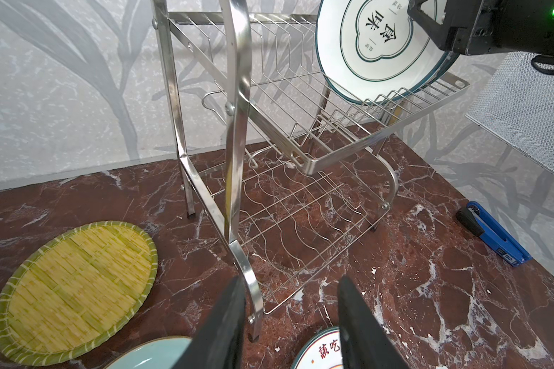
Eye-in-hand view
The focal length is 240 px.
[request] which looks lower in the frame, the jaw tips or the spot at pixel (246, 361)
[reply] The spot at pixel (246, 361)
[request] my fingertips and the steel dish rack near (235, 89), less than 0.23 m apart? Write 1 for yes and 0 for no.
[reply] 1
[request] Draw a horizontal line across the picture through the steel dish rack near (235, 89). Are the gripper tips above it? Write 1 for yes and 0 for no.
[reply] 0
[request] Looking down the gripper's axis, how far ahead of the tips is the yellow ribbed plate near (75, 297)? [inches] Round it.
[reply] 6 in
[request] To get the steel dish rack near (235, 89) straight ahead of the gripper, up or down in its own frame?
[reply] Up
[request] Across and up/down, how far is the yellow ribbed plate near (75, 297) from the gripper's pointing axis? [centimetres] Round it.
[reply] Left: 31 cm, down: 23 cm
